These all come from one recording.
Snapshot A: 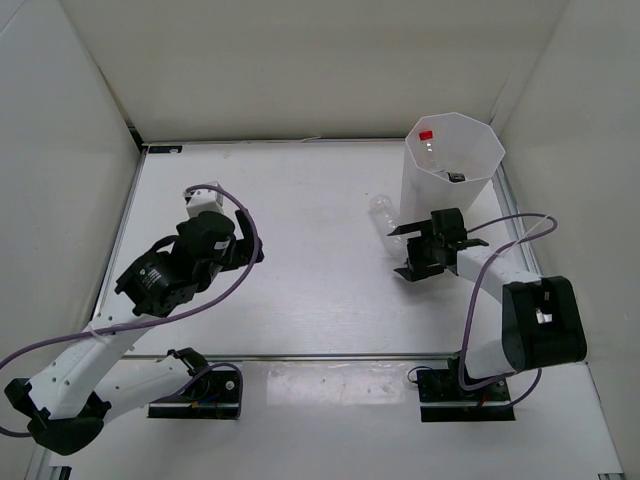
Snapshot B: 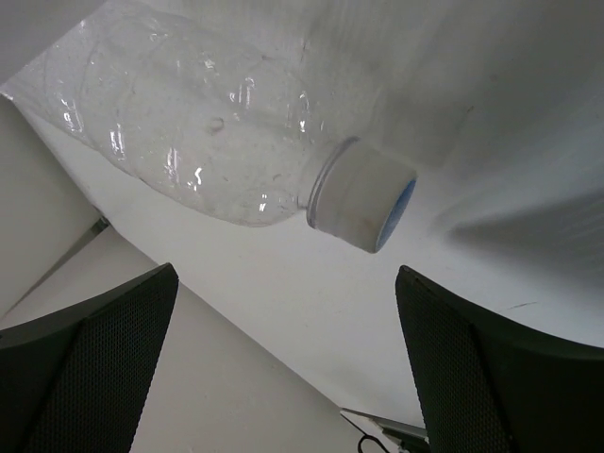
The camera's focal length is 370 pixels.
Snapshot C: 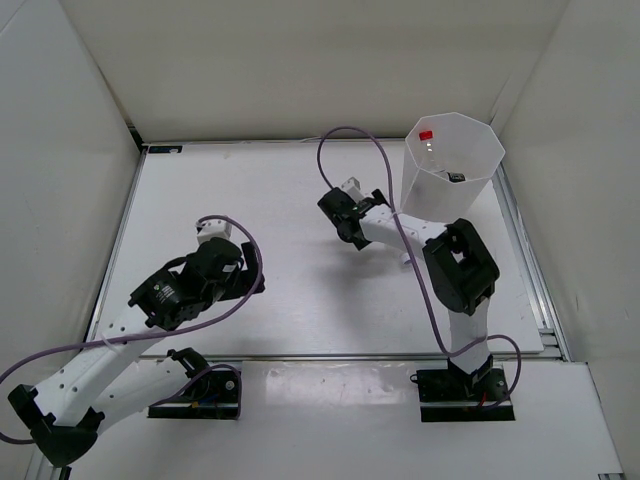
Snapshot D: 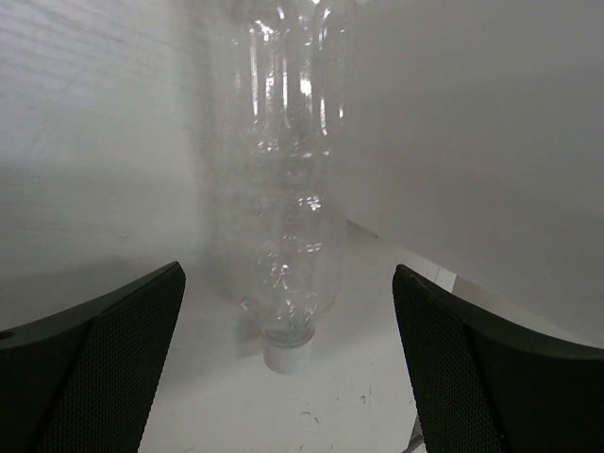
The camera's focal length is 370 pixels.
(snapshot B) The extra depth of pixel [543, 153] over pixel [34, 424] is 30 mm.
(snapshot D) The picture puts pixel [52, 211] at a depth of 149 mm.
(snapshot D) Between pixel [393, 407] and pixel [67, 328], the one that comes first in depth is pixel [67, 328].
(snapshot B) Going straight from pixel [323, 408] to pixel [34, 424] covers 897 mm.
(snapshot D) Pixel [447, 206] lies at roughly 144 mm from the camera.
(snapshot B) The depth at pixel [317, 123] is 146 mm.
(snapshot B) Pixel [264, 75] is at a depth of 141 mm.
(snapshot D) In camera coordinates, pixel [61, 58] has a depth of 138 mm.
